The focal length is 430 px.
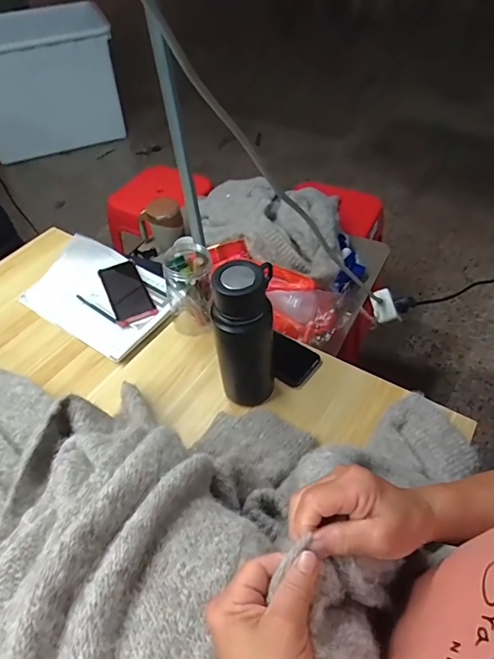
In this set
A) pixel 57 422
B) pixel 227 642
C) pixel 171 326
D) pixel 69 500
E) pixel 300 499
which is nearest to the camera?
pixel 227 642

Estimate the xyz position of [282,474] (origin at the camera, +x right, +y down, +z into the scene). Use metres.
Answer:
(0.046, 0.191, 0.574)

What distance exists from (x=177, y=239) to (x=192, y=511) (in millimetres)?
886

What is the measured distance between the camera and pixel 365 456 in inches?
19.61

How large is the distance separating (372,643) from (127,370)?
55.4 cm

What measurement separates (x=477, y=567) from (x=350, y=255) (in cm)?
84.8

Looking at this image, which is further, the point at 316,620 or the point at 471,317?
the point at 471,317

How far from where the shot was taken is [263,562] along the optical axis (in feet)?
0.977

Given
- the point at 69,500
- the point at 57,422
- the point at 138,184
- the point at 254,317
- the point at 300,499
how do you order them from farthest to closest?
the point at 138,184, the point at 57,422, the point at 254,317, the point at 69,500, the point at 300,499

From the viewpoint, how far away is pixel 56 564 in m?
0.312

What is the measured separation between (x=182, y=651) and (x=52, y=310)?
0.704m

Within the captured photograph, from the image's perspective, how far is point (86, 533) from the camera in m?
0.332

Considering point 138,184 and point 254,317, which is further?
point 138,184

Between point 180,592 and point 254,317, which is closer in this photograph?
point 180,592

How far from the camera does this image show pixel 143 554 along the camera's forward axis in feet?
1.092

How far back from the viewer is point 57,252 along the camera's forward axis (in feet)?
3.151

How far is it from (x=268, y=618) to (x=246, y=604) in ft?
0.062

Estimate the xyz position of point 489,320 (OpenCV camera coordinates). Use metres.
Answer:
(0.927, -0.036, 1.656)

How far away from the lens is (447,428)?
632mm

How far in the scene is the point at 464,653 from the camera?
25.5 cm

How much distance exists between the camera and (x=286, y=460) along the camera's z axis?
0.589 m

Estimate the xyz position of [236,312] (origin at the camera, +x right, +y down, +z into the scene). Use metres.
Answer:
(-0.013, -0.021, 0.543)

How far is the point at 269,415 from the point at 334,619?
373 mm
